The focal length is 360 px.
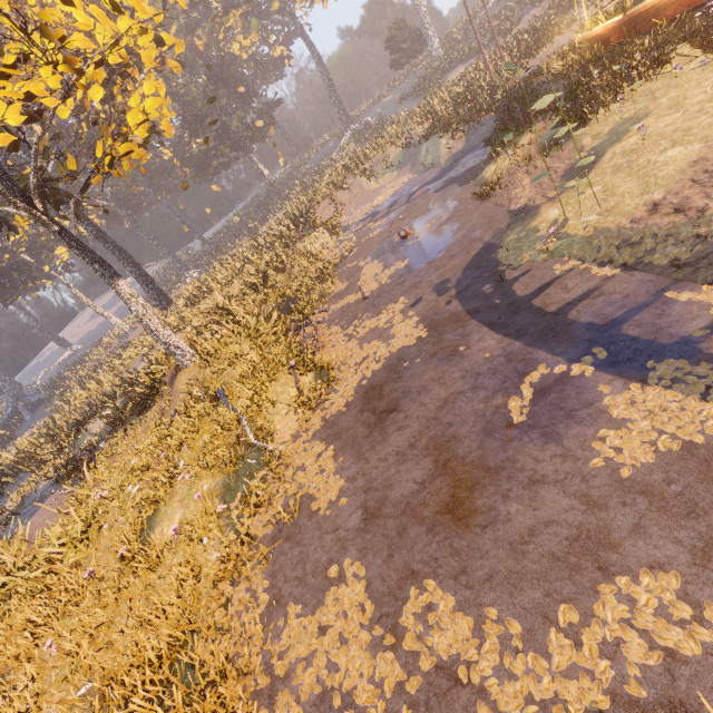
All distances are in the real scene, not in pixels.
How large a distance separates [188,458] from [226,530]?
2423mm

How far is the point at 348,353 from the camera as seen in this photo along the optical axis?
9617 millimetres

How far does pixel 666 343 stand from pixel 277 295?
1395 centimetres

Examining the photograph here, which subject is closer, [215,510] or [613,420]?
[613,420]

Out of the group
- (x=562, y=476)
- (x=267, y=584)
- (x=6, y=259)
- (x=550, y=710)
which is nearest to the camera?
(x=550, y=710)

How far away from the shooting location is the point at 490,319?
714 centimetres

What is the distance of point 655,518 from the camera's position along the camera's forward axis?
3.39 meters

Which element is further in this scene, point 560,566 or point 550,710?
point 560,566

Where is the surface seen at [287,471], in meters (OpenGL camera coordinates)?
(-1.40, -2.36, -7.29)

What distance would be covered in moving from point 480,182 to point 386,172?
1350cm

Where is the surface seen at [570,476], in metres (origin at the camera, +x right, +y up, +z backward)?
(2.47, -1.38, -4.11)

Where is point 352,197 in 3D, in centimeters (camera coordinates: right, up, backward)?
(-28, 1158, -2600)

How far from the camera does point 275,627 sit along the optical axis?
4.86m

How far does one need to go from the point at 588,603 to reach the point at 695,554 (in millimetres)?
987

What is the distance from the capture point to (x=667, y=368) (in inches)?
171

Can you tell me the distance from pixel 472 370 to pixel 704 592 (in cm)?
391

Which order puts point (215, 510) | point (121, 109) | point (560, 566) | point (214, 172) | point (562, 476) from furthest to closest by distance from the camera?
point (214, 172) > point (121, 109) > point (215, 510) > point (562, 476) > point (560, 566)

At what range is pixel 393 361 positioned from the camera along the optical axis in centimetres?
805

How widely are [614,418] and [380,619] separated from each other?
3.67 m

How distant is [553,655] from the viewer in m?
3.10

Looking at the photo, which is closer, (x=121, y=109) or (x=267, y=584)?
(x=267, y=584)

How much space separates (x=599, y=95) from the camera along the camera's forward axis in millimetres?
10625

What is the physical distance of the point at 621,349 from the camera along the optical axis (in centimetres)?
495
